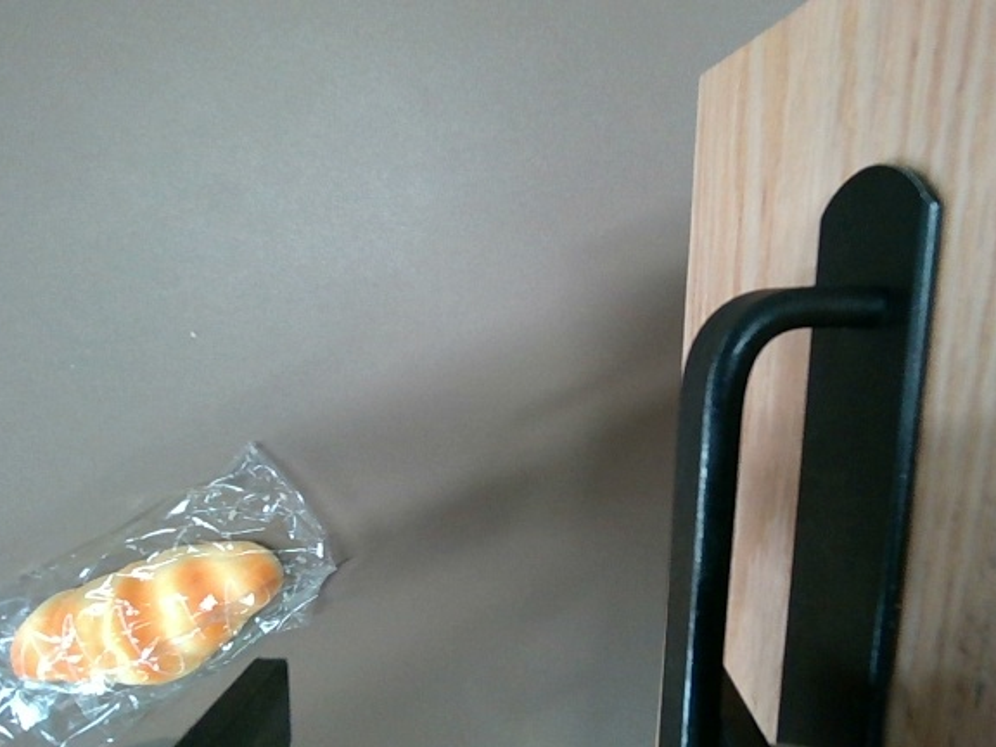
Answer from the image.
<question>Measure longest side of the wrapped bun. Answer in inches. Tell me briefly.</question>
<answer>I'd put the wrapped bun at 5.4 inches.</answer>
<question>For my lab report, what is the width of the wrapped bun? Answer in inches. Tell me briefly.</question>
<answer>It's about 2.4 inches across.</answer>
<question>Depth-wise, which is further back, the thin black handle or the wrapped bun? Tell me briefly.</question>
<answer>the wrapped bun</answer>
